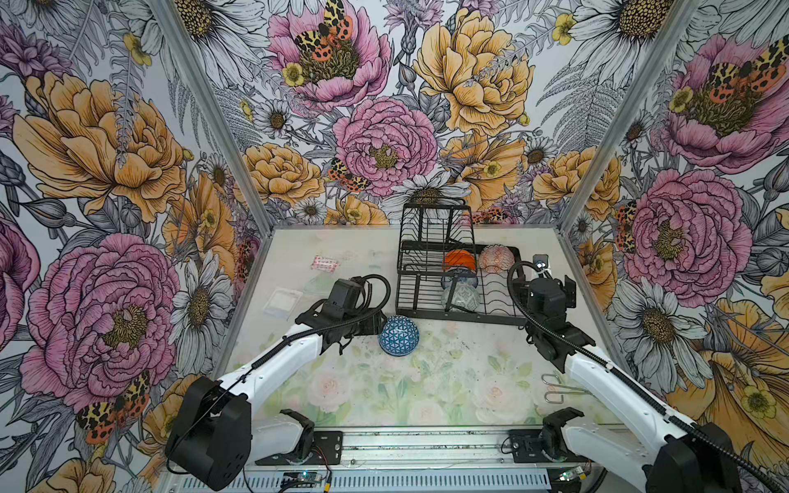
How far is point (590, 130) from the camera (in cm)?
97.6
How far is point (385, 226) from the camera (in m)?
1.269
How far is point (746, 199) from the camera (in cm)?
61.6
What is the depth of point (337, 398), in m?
0.834
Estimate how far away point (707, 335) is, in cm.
69.9
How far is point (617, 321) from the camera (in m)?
0.987
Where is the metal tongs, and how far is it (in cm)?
(543, 375), 86.8 cm
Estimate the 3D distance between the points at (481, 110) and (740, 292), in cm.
74.2
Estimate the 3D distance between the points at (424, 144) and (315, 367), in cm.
75.8
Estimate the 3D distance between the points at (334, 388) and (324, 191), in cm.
68.4
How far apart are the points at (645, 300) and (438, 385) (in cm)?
62.3
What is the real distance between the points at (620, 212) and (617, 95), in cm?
34.0
